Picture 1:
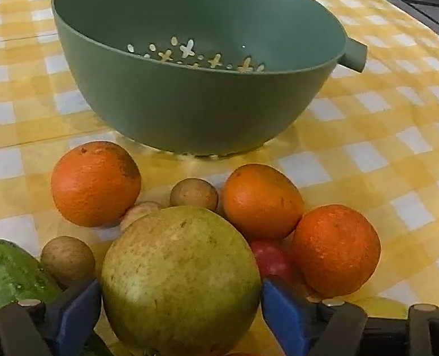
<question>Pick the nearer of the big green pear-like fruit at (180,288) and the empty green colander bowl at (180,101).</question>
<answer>The big green pear-like fruit.</answer>
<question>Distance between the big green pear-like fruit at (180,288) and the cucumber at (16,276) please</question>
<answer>2.7 in.</answer>
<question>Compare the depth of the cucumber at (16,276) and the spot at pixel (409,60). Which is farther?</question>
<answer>The spot at pixel (409,60).</answer>
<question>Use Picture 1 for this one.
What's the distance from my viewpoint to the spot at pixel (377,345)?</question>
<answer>3.7 in.</answer>
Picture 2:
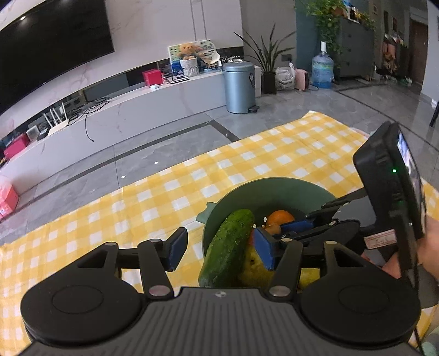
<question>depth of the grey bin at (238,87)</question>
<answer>56.2 in.</answer>
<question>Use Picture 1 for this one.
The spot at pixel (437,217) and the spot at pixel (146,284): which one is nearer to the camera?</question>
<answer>The spot at pixel (146,284).</answer>
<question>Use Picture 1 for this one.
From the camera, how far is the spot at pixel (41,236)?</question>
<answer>8.0 in.</answer>
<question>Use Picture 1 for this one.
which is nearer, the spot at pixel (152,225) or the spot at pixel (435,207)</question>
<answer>The spot at pixel (152,225).</answer>
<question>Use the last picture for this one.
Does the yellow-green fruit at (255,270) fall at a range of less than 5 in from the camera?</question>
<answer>No.</answer>
